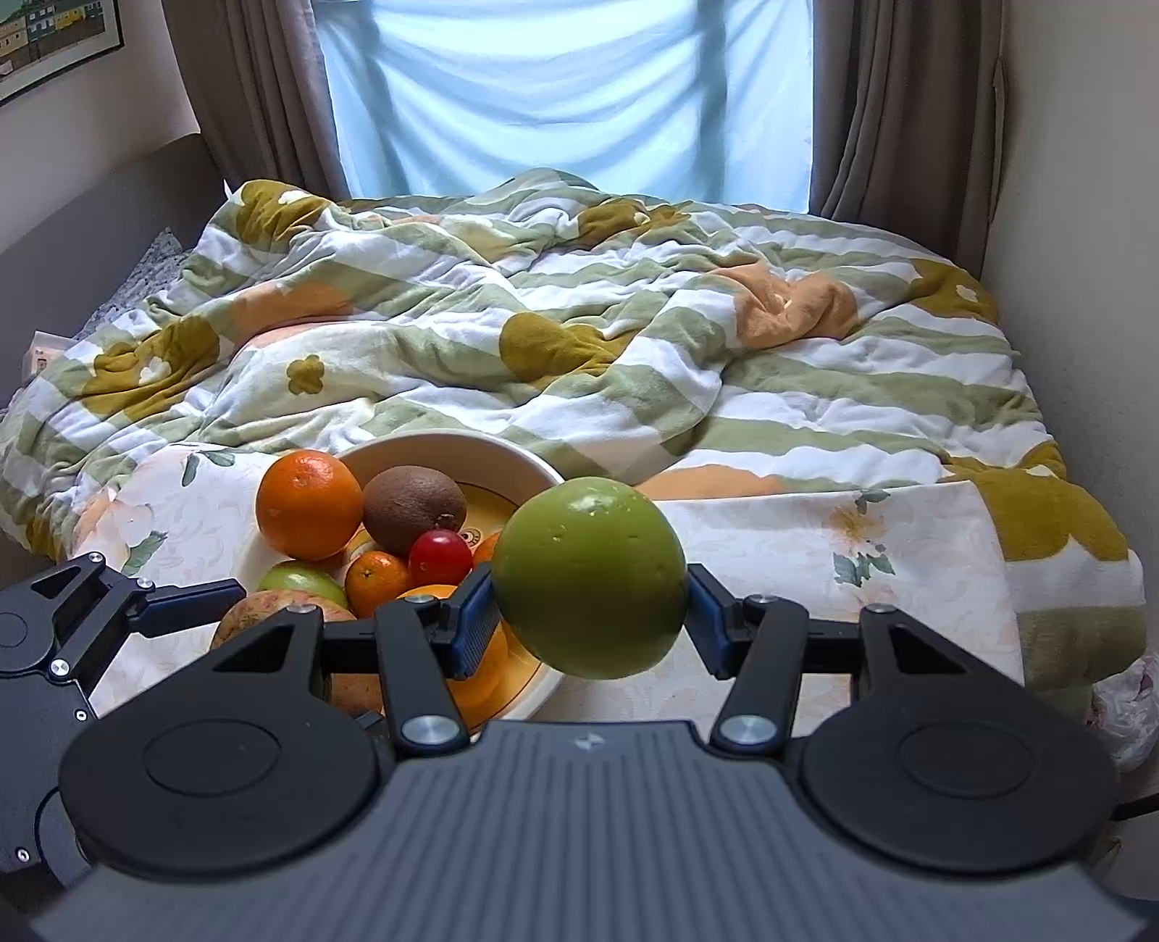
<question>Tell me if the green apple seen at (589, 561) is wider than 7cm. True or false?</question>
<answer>False</answer>
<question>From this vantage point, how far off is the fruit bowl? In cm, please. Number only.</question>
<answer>29.4</answer>
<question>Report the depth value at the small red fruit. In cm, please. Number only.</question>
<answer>22.9</answer>
